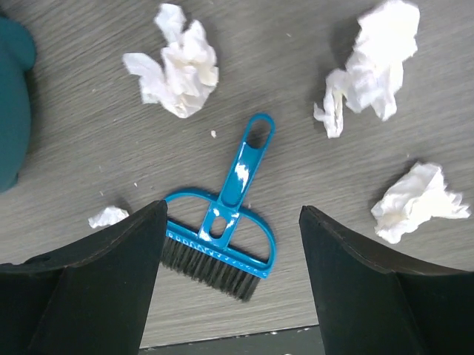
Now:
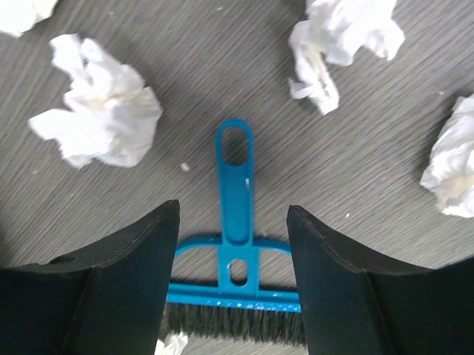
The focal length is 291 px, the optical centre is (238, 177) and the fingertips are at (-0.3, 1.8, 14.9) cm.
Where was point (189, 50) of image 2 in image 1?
[254, 53]
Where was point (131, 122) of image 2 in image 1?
[199, 88]
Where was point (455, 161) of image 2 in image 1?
[398, 203]
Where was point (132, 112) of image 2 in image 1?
[201, 81]
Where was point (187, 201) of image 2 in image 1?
[203, 159]
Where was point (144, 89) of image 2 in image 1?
[214, 68]
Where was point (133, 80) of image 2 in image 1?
[210, 59]
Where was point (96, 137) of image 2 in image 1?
[171, 88]
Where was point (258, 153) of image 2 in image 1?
[271, 145]
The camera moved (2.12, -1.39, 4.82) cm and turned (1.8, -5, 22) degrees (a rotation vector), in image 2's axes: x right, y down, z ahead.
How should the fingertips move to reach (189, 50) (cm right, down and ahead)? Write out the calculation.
In image 1: (254, 53)
Lens distortion: small
With the camera's turn undone = (254, 53) rotated by (-1.8, 5, -22) degrees = (233, 61)
Parallax in x = 233 − 189 = 44 px
Pixels from centre = 233 − 238 = -5 px
Depth = (focal length × move right − pixels from centre × move ahead) ÷ parallax = (291 × 2.12 − (-5) × 4.82) ÷ 44 = (616.92 − (-24.1)) ÷ 44 = 641.02 ÷ 44 = 14.6 cm
Right of the camera = (x − centre x) × depth ÷ focal length = (189 − 238) × 14.6 ÷ 291 = -2.5 cm
Down from the camera = (y − centre y) × depth ÷ focal length = (50 − 177) × 14.6 ÷ 291 = -6.4 cm
Offset = (right, down, depth) − fingertips = (-2.5, -6.4, 14.6) − (-0.3, 1.8, 14.9) = (-2.2, -8.2, -0.3) cm
Would the fingertips close on that exact spot? no
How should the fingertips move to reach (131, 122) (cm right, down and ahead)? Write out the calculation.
In image 1: (199, 88)
Lens distortion: small
With the camera's turn undone = (199, 88) rotated by (-1.8, 5, -22) degrees = (196, 115)
Parallax in x = 196 − 131 = 65 px
Pixels from centre = 196 − 238 = -42 px
Depth = (focal length × move right − pixels from centre × move ahead) ÷ parallax = (291 × 2.12 − (-42) × 4.82) ÷ 65 = (616.92 − (-202.44)) ÷ 65 = 819.36 ÷ 65 = 12.6 cm
Right of the camera = (x − centre x) × depth ÷ focal length = (131 − 238) × 12.6 ÷ 291 = -4.6 cm
Down from the camera = (y − centre y) × depth ÷ focal length = (122 − 177) × 12.6 ÷ 291 = -2.4 cm
Offset = (right, down, depth) − fingertips = (-4.6, -2.4, 12.6) − (-0.3, 1.8, 14.9) = (-4.3, -4.2, -2.3) cm
Would the fingertips close on that exact spot? no
